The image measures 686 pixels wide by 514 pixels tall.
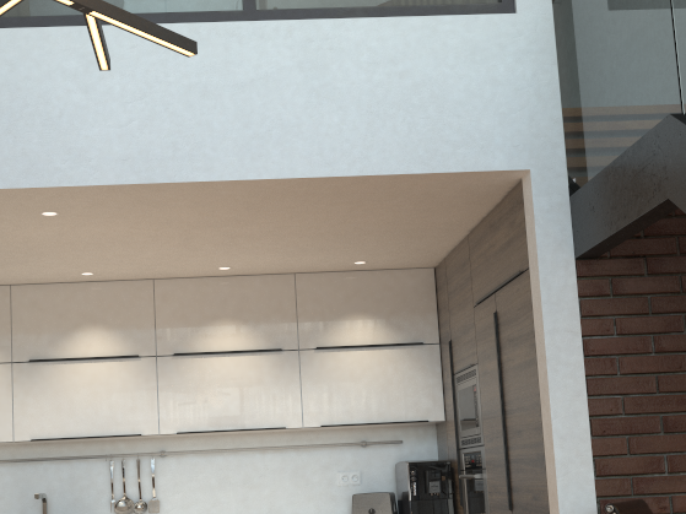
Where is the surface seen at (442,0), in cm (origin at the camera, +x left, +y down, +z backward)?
(-43, -112, -491)

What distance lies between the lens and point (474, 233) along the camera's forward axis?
575cm

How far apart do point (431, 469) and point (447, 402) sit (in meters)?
0.42

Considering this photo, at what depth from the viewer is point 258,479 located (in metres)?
6.68

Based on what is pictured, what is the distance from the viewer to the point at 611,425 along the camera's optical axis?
14.9 ft

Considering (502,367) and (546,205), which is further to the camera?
(502,367)

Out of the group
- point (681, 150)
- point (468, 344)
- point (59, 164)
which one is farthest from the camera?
point (468, 344)

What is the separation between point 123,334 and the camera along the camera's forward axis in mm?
6463

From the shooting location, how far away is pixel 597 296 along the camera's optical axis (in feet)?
15.3

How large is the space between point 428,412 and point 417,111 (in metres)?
2.41

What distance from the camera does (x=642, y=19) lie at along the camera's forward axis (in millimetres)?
4040

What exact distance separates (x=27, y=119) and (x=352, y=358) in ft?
8.99

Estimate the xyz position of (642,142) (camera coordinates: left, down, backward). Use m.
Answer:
(-1.05, -0.40, -3.95)

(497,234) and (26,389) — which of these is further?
(26,389)

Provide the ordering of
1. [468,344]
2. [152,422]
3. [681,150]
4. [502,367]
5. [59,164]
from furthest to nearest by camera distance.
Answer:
[152,422]
[468,344]
[502,367]
[59,164]
[681,150]

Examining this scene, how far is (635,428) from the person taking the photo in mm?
4555

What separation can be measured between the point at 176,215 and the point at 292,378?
69.6 inches

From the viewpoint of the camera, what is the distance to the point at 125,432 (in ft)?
20.8

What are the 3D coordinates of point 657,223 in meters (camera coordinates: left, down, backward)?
(-1.33, -0.14, -4.75)

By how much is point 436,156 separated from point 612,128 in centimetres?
75

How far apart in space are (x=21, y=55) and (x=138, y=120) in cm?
57

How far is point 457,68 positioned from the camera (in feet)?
15.7

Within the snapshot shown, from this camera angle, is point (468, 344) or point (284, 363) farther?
point (284, 363)
